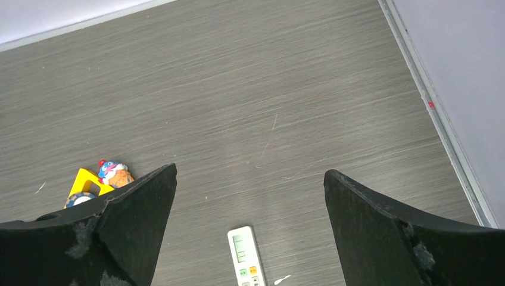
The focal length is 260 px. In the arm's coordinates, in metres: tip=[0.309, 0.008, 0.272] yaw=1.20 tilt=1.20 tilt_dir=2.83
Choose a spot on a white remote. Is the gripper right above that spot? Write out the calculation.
White remote: pixel (248, 269)
Spot straight below the gripper: (279, 206)
Error right in the image ≈ -0.044 m
Error up in the image ≈ -0.087 m
Image right, in the arm's axes = (cos(yaw), sin(yaw)) = (cos(1.20), sin(1.20)) = (0.362, 0.932)
Image up, in the arm's axes = (-sin(yaw), cos(yaw)) = (-0.932, 0.362)
Move = error right × image right + error up × image up = -0.044 × (0.362, 0.932) + (-0.087) × (-0.932, 0.362) = (0.065, -0.073) m
Goal = tip + move = (0.309, 0.008) + (0.065, -0.073) = (0.374, -0.065) m
Length of the move = √(0.065² + (-0.073)²) = 0.098 m
Lined up (within 0.02 m)? 0.098 ≥ 0.02, so no
